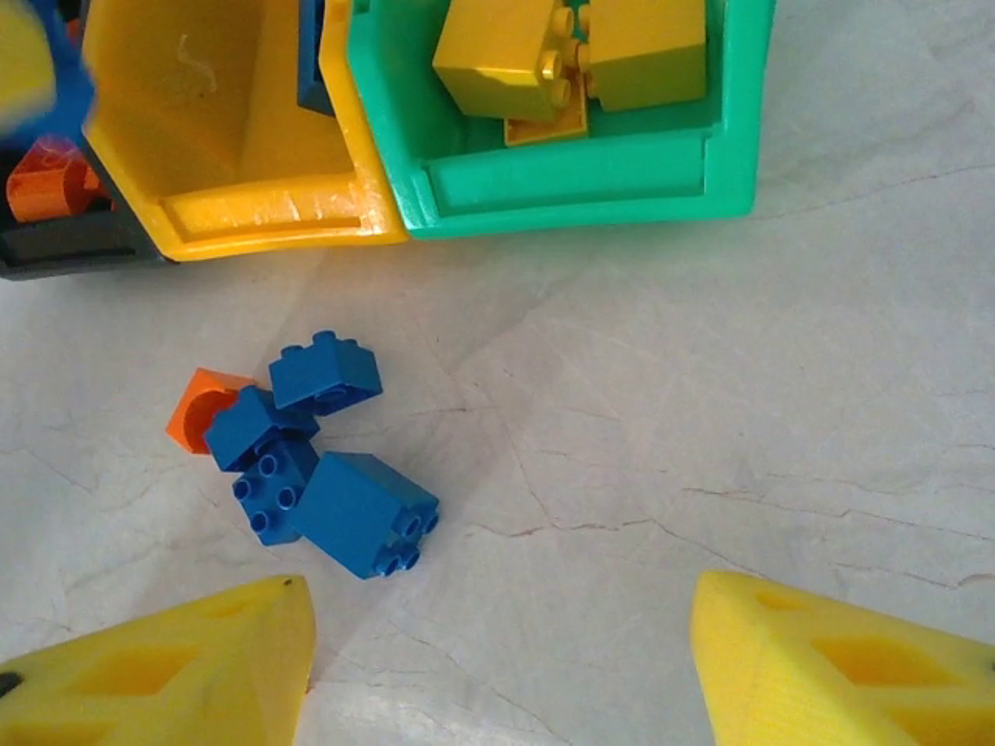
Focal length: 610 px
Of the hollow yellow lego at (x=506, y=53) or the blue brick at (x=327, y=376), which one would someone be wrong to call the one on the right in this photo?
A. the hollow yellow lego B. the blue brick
B. the blue brick
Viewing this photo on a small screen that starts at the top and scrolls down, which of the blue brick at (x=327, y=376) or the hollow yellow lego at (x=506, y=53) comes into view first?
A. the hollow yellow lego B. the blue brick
A. the hollow yellow lego
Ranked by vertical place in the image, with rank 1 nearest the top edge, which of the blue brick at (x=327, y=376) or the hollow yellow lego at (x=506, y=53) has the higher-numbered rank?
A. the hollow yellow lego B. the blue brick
B. the blue brick
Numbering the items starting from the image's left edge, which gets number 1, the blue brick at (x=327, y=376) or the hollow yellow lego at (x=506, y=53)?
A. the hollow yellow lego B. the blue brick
B. the blue brick
